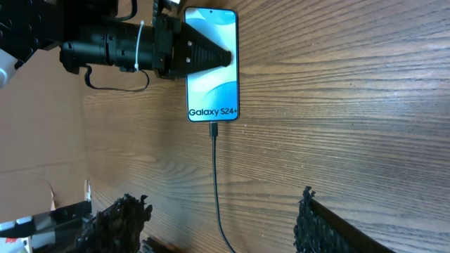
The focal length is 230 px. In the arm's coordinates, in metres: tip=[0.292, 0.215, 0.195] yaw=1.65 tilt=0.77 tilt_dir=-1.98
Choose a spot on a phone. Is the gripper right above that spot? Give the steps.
Phone: pixel (211, 83)
Where the gripper would land: (344, 143)
Gap right in the image ~ -0.169 m
Gap up in the image ~ 0.071 m
Image right, in the arm's axes = (cos(yaw), sin(yaw)) = (cos(1.65), sin(1.65)) = (-0.079, 0.997)
Image up, in the arm's axes = (-sin(yaw), cos(yaw)) = (-0.997, -0.079)
Move = gap right * image right + gap up * image up = -0.169 * (-0.079, 0.997) + 0.071 * (-0.997, -0.079) = (-0.057, -0.174) m
New position = tip + move = (0.292, 0.215) + (-0.057, -0.174) = (0.235, 0.041) m
Distance to move = sqrt((-0.057)**2 + (-0.174)**2) = 0.183 m
Lined up (within 0.02 m)? 0.183 >= 0.02, so no
